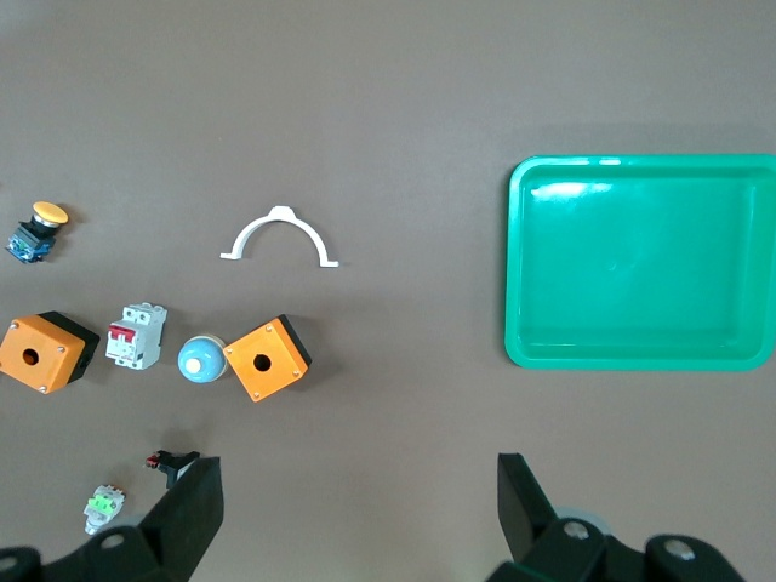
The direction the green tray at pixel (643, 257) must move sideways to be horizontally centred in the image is left.
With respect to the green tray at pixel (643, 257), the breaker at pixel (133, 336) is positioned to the left in the frame.
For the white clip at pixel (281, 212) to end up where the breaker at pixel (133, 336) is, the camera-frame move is 0.17 meters to the left, 0.15 meters down and 0.03 meters back.
